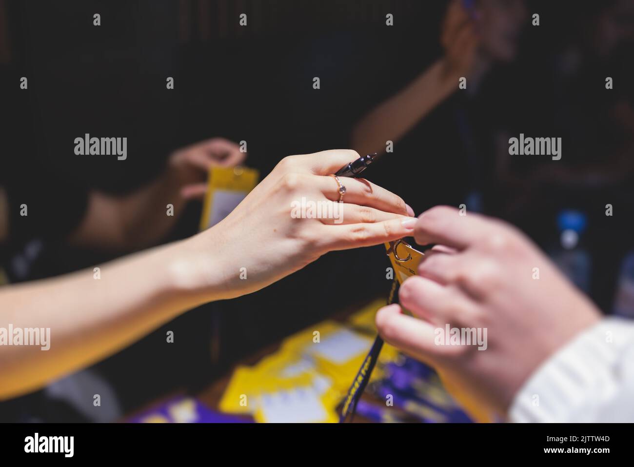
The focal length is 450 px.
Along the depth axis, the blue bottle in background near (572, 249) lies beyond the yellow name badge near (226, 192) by 20.3 centimetres.
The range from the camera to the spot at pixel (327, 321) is 72.6 centimetres.
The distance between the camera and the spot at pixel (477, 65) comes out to 70.6 centimetres.
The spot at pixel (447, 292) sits 31.5 centimetres from the camera.
